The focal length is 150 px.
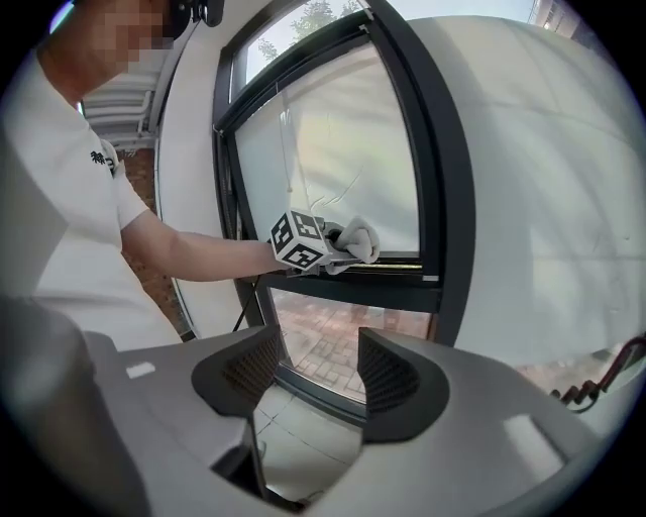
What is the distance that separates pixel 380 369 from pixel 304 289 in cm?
44.2

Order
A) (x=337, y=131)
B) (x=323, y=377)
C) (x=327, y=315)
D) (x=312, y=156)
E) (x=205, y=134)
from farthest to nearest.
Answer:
(x=327, y=315)
(x=323, y=377)
(x=205, y=134)
(x=312, y=156)
(x=337, y=131)

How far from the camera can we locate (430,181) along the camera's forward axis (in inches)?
9.15

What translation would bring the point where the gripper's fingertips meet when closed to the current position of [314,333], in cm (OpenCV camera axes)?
(-5.6, 79.7, 141.2)

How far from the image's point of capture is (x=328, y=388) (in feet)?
2.406

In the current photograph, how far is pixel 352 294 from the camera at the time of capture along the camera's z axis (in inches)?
15.85

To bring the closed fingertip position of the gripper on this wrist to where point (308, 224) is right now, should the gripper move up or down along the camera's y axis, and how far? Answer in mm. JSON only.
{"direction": "up", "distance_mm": 103}

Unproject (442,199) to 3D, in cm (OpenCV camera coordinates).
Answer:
(22.8, -10.2, 23.1)

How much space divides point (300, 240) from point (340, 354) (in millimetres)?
1371

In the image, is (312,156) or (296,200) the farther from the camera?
(296,200)

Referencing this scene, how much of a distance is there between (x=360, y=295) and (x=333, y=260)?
0.535ft

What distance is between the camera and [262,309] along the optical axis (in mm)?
870

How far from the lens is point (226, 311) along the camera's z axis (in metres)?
0.711

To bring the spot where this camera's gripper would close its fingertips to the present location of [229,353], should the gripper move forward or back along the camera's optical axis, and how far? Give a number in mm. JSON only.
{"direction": "back", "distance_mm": 52}

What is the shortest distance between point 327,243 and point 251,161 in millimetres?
633

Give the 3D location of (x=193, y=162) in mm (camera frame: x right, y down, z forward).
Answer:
(-612, -444, 540)

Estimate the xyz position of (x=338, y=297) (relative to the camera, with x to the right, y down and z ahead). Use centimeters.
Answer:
(5.3, 12.5, 43.0)

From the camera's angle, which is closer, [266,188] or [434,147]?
[434,147]

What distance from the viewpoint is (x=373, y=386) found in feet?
0.231

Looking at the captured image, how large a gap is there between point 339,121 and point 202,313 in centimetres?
97.1

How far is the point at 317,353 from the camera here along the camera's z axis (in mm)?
1257

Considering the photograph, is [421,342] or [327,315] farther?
[327,315]

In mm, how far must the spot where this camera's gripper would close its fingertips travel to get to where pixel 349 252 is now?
227

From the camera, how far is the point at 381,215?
0.439 metres

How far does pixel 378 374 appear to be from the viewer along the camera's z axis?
0.068 meters

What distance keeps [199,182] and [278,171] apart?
0.409 metres

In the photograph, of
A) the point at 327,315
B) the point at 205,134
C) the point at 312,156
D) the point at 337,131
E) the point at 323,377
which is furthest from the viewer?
the point at 327,315
